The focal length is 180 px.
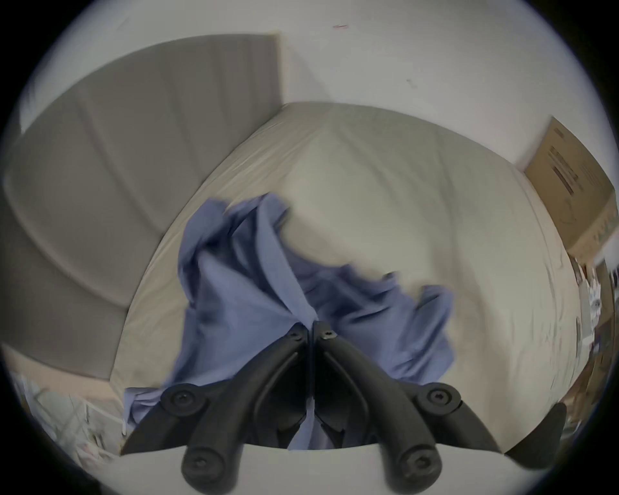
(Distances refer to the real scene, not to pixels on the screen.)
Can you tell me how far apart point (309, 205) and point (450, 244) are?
0.260m

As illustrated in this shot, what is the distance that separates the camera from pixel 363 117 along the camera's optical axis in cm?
56.6

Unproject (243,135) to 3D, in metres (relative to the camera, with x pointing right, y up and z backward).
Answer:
(-0.200, 0.345, -0.470)

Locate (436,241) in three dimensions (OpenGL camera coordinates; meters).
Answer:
(0.216, 0.011, -0.265)

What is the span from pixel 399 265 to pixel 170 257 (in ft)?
1.245

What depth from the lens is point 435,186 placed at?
13.41 inches

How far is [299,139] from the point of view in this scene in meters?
0.453

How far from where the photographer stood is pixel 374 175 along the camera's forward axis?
0.353 metres

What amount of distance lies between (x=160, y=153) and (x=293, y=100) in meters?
0.760

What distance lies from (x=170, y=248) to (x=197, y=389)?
31.8 cm

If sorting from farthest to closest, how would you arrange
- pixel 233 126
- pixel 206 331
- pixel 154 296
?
pixel 233 126, pixel 154 296, pixel 206 331

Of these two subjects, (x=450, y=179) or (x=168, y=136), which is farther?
(x=450, y=179)

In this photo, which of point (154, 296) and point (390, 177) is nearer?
point (154, 296)

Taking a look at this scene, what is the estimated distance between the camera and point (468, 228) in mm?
279

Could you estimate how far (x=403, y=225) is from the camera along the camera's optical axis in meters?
0.283

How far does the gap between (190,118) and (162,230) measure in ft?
0.772

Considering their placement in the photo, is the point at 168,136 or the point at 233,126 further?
the point at 233,126

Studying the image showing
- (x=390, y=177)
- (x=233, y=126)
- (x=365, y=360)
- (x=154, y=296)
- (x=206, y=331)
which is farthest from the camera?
(x=233, y=126)

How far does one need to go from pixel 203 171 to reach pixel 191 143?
0.078 metres

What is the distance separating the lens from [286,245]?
0.883 feet

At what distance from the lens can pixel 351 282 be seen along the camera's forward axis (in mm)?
223

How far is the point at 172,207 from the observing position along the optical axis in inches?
11.72

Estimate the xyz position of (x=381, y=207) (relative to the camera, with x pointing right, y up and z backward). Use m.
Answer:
(0.128, 0.073, -0.305)
